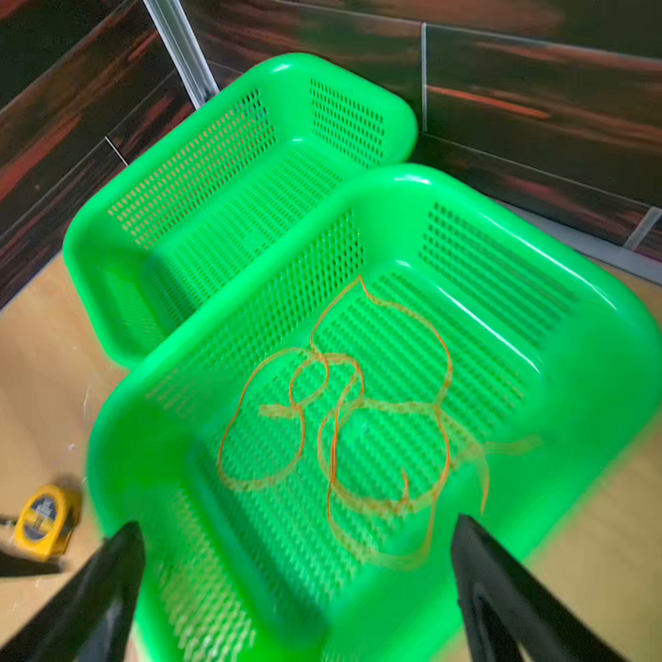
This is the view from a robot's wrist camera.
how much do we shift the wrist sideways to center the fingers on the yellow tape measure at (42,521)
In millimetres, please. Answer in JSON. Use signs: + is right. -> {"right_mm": -257}
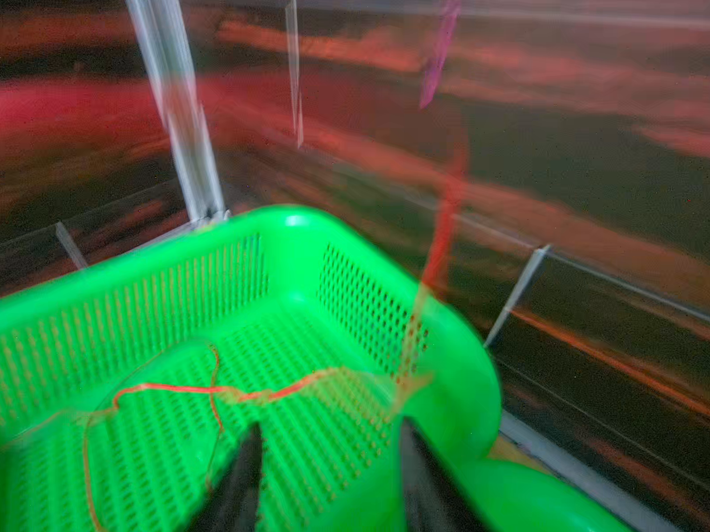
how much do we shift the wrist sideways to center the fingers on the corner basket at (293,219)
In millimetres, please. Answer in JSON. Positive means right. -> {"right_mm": -34}
